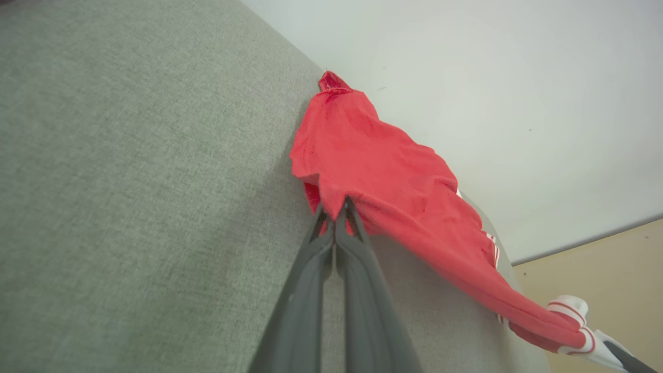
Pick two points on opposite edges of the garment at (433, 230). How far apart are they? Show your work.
Real size ≈ 34.4 cm
Edge pixels: (302, 123), (580, 349)
Apparent size = √((580 − 302)² + (349 − 123)²) = 358 px
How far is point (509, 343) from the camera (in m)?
0.37
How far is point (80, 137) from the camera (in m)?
0.12
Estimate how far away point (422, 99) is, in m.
0.58
